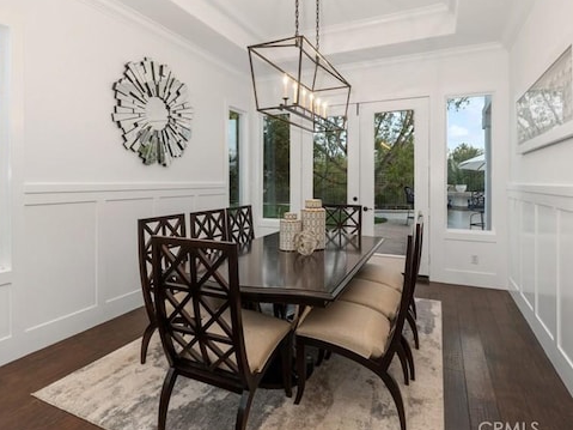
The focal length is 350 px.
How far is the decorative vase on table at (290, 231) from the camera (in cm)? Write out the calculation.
Opposite edges: (291, 212), (288, 251)
True span ≈ 28.6 cm
Span in the image = √((291 − 288)² + (251 − 212)²) = 39 px
Depth = focal length × true span ÷ span in the image = 350 × 28.6 ÷ 39 = 256.7 cm
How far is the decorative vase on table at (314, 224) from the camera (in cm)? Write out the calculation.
Opposite edges: (316, 198), (316, 250)
True span ≈ 38.2 cm
Span in the image = 250 − 198 = 52 px
Depth = focal length × true span ÷ span in the image = 350 × 38.2 ÷ 52 = 257.1 cm
